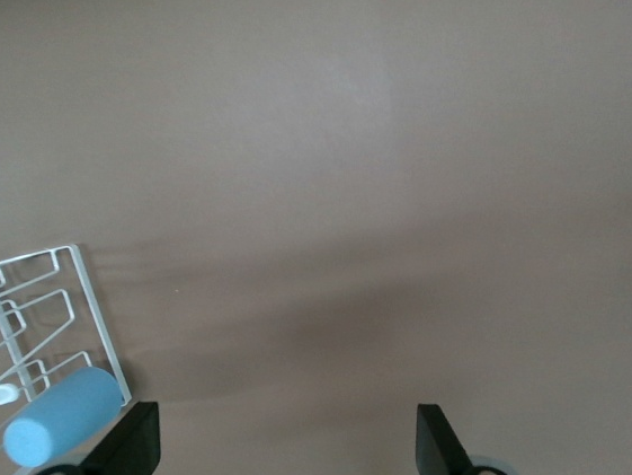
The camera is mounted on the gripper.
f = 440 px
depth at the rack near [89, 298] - 58 centimeters
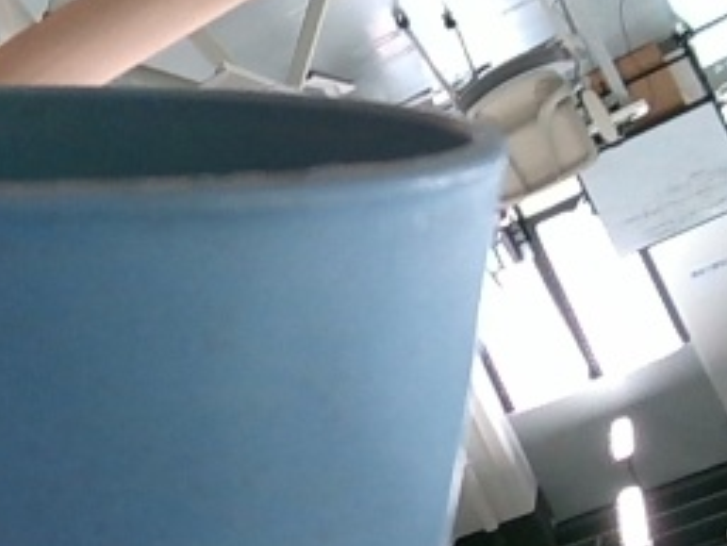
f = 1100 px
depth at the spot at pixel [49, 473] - 6 centimeters
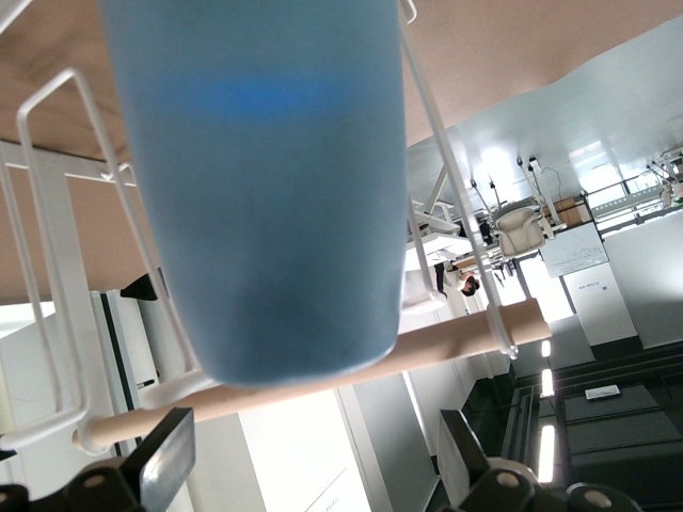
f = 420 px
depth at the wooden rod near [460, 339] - 14 centimeters
